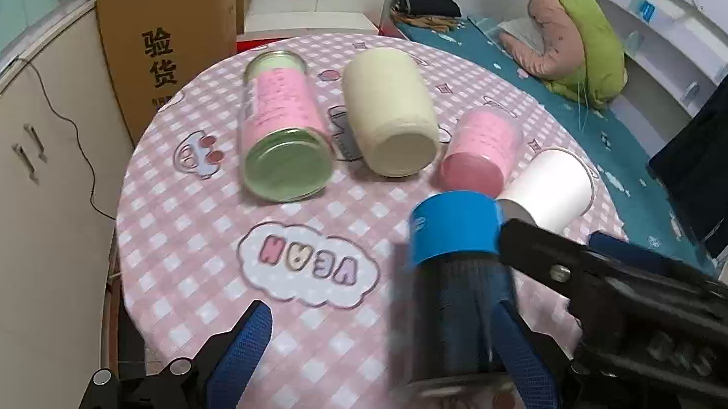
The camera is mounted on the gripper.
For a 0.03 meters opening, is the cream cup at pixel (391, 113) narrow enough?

No

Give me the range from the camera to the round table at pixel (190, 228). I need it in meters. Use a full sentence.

The z-distance from the camera to the round table at pixel (190, 228) is 0.197 meters.

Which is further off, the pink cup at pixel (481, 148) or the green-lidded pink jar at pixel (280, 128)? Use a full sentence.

Seen from the camera, of the pink cup at pixel (481, 148) and the green-lidded pink jar at pixel (280, 128) the further one is the pink cup.

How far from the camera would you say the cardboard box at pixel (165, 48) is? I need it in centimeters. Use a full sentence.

The camera sees the cardboard box at pixel (165, 48) at a depth of 68.6 centimeters.

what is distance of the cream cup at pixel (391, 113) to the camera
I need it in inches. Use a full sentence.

Relative to the camera, the cream cup at pixel (391, 113) sits at a depth of 8.6 inches.

